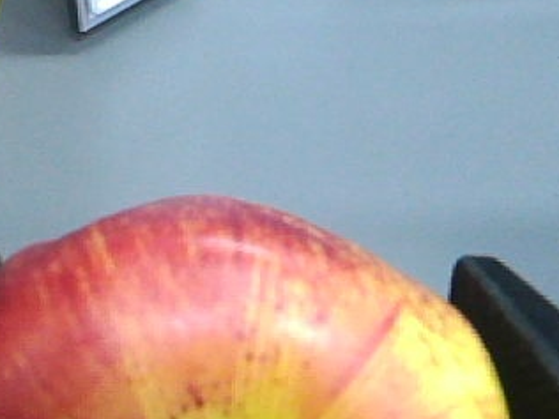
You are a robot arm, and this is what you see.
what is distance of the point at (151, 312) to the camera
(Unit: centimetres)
About 8.9 cm
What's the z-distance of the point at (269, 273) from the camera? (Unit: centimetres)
About 9.3 cm
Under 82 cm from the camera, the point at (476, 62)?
No
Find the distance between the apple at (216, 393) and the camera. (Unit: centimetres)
About 8.8 cm
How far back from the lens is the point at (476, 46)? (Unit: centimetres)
About 194.2 cm
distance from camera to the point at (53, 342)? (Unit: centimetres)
About 8.8 cm
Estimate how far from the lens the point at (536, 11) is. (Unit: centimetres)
About 203.5 cm
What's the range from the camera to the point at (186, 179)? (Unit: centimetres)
About 165.8 cm
